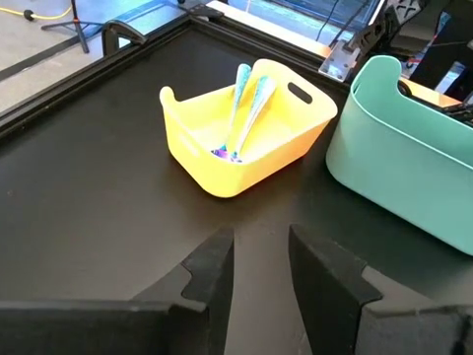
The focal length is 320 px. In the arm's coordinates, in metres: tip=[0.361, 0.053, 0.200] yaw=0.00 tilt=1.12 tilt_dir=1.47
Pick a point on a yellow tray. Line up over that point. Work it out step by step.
Yellow tray: pixel (242, 133)
Going straight down, the gripper lands: below the image
Gap right in the image ≈ 0.041 m
Gap up in the image ≈ 0.274 m
Image right, in the arm's axes = (cos(yaw), sin(yaw)) = (cos(0.00), sin(0.00)) = (1.000, 0.000)
Image up, in the arm's axes = (-sin(yaw), cos(yaw)) = (0.000, 1.000)
Move = gap right × image right + gap up × image up = 0.041 × (1.000, 0.000) + 0.274 × (0.000, 1.000) = (0.041, 0.274) m
Target = tip + move = (0.361, 0.053) + (0.041, 0.274) = (0.402, 0.327) m
Length of the move = √(0.041² + 0.274²) = 0.277 m
Lined up to begin with (within 0.02 m)? 0.277 ≥ 0.02, so no
